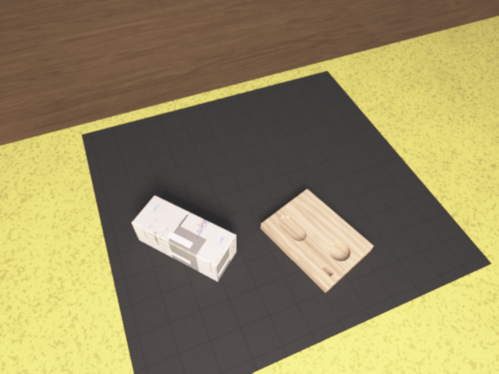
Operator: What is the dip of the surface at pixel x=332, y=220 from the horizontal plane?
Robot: 0 degrees
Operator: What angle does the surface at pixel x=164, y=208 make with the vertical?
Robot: 90 degrees
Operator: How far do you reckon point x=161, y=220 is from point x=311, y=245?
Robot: 13 cm
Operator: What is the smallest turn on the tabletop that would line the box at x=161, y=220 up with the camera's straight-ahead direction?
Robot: 63 degrees
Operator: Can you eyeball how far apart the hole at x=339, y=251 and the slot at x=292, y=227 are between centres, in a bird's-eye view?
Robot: 5 cm
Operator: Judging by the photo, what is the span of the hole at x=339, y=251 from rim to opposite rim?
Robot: 2 cm
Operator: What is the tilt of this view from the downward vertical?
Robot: 36 degrees
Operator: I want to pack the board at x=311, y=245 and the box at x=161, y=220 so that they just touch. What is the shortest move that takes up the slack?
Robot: 3 cm
